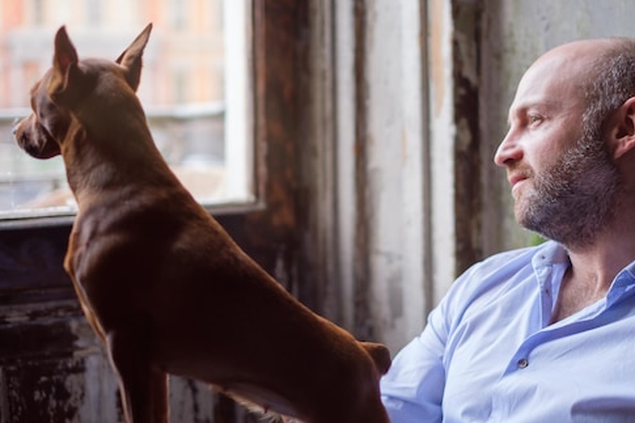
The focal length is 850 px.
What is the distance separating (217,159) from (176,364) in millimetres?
1434

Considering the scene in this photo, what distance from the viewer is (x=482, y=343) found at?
50.2 inches

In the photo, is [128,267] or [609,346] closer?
[128,267]

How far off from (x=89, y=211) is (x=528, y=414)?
0.67 m

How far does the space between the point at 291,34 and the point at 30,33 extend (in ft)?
1.98

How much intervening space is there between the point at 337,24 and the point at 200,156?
18.4 inches

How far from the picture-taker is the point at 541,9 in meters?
1.69

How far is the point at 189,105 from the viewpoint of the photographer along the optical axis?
205 centimetres

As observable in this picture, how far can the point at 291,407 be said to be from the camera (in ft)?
2.58

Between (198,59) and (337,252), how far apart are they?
583mm

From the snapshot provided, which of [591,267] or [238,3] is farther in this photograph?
[238,3]

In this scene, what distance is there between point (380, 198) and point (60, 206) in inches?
28.3

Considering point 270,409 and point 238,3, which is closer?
point 270,409

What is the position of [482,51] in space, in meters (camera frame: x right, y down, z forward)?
(0.35, -0.34, 1.79)

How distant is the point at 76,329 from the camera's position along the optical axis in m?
1.84

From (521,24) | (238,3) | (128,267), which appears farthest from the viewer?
(238,3)

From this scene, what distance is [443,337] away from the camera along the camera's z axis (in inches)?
54.4

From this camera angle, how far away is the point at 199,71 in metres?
2.07

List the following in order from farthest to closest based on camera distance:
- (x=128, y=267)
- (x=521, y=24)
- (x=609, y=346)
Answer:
(x=521, y=24), (x=609, y=346), (x=128, y=267)

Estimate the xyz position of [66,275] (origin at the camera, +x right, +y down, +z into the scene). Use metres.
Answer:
(-0.53, 0.14, 1.82)

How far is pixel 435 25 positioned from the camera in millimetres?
1802

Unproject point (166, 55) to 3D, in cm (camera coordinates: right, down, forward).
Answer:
(-36, -37, 201)

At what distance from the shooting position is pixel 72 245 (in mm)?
771
